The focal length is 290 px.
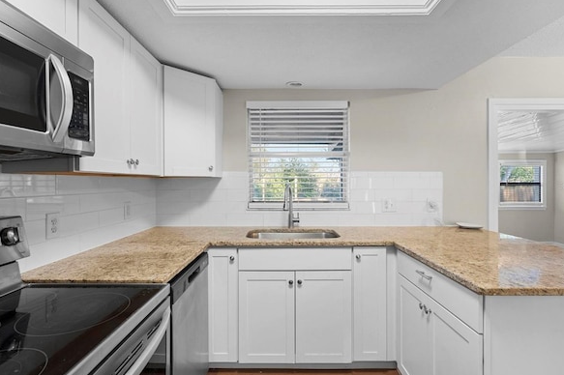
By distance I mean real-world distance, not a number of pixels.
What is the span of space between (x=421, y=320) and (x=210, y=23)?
1976 millimetres

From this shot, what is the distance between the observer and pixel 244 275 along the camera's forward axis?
2015mm

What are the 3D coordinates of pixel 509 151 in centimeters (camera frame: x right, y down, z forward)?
(209, -33, 270)

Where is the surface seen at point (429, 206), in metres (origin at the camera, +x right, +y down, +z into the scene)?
(1.34, 0.17, 2.67)

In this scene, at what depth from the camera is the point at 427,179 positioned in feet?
8.82

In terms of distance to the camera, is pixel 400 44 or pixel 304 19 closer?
pixel 304 19

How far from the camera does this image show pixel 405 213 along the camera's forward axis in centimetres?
268

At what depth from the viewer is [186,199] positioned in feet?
8.76

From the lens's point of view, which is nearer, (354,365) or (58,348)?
(58,348)

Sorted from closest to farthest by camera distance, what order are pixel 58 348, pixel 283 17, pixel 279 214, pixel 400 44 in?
pixel 58 348 < pixel 283 17 < pixel 400 44 < pixel 279 214

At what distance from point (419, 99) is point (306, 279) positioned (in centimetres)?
193

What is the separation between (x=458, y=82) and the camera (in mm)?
2686

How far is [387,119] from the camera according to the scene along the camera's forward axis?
2.70 m

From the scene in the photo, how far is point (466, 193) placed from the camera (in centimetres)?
269

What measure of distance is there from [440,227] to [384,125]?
1.04m

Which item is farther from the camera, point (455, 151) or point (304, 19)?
point (455, 151)

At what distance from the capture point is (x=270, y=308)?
2.02 metres

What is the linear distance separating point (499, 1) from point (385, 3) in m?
0.52

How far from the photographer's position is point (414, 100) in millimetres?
2691

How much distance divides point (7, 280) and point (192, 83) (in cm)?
163

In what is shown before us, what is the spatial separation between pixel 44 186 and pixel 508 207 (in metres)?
3.49

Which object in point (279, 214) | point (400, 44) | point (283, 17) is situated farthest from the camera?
point (279, 214)

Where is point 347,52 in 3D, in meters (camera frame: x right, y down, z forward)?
(0.43, -0.88, 1.91)
